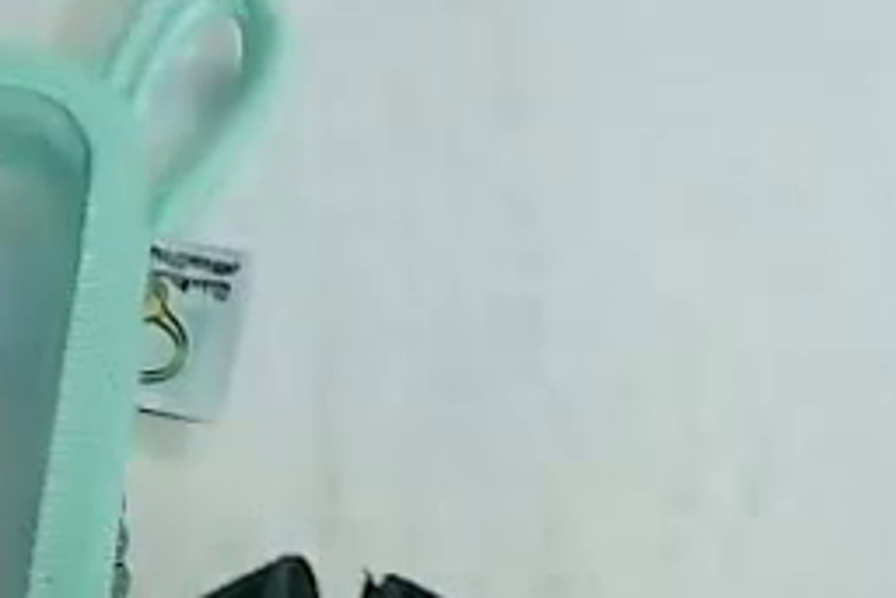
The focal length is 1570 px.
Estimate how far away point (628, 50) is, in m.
0.302
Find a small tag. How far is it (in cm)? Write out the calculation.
Location: (201, 281)
Edge pixels: (181, 418), (202, 244)
Size in the image = sqrt((202 - 181)^2 + (418 - 244)^2) = 175 px
True size ≈ 3.1 cm
Distance from the camera = focal length * true size / size in the image = 1570 * 3.1 / 175 = 27.8 cm
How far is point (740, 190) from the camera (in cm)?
29.7
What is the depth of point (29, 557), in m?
0.253
